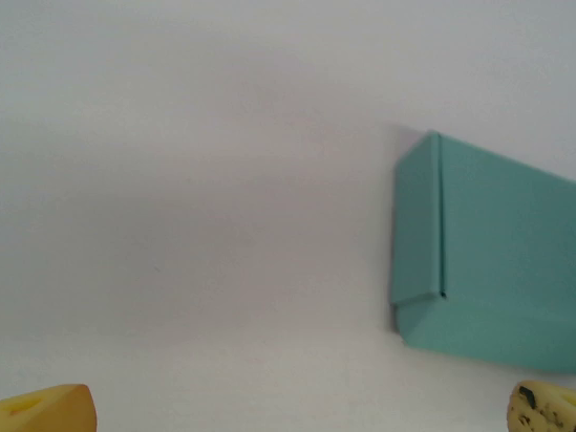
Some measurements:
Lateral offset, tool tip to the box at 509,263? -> Right 11.3 cm
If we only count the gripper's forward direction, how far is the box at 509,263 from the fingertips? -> Around 13.2 cm
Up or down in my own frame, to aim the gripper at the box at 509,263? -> Down
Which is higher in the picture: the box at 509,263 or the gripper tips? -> The box at 509,263
